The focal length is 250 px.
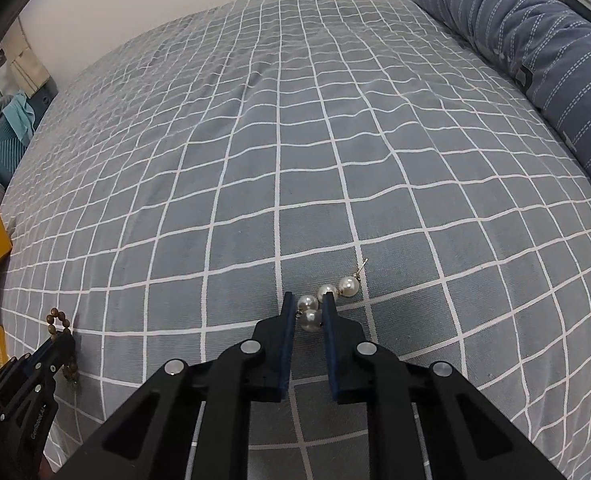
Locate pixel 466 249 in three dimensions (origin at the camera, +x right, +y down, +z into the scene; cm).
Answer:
(11.3, 0.6, 13.5)

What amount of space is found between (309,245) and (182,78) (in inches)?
15.84

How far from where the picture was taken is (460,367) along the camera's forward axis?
10.3cm

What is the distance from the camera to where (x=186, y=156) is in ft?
0.719

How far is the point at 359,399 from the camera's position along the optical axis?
0.062m

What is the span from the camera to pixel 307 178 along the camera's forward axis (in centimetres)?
18.2

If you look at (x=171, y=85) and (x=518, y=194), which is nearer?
(x=518, y=194)

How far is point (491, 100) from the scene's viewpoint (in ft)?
0.735

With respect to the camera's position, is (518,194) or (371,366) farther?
(518,194)

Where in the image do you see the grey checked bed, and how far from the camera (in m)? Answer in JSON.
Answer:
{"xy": [265, 159], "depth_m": 0.199}

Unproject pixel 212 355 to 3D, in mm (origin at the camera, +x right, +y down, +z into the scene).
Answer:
(-49, 67, 126)

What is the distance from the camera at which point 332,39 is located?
1.110 feet

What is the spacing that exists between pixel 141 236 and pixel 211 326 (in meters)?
0.105

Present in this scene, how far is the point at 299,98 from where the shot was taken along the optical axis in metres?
0.249

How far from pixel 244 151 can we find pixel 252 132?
0.029 m

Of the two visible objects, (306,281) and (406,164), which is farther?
(406,164)

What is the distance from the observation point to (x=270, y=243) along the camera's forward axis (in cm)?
15.7

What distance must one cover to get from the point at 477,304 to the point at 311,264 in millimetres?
109

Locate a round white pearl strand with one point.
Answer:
[325,289]
